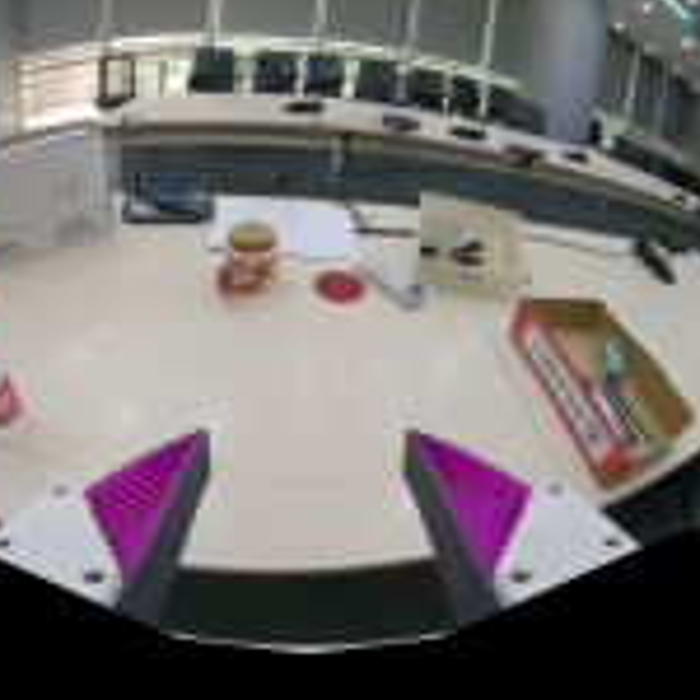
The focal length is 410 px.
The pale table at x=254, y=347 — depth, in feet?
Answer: ~1.8 ft
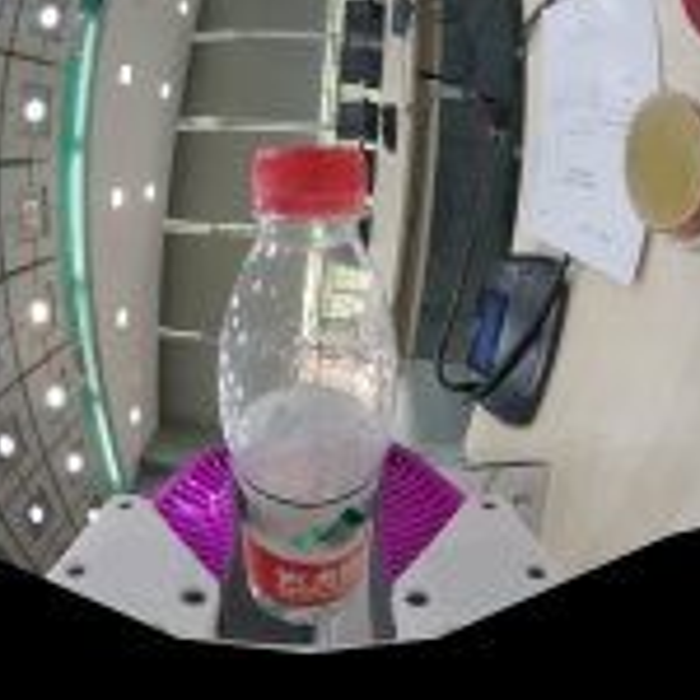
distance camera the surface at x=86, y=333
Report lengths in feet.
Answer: ~10.3 ft
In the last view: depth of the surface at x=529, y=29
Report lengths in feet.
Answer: ~1.2 ft
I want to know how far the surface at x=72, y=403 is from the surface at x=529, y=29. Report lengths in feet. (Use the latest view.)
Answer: ~12.3 ft
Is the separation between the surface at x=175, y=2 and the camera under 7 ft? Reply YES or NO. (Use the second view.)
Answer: NO
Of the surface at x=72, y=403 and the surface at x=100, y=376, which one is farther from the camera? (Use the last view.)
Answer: the surface at x=100, y=376
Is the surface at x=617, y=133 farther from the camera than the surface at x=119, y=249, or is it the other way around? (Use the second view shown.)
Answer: the surface at x=119, y=249
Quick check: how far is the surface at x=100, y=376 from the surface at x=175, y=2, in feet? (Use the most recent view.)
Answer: ~14.3 ft
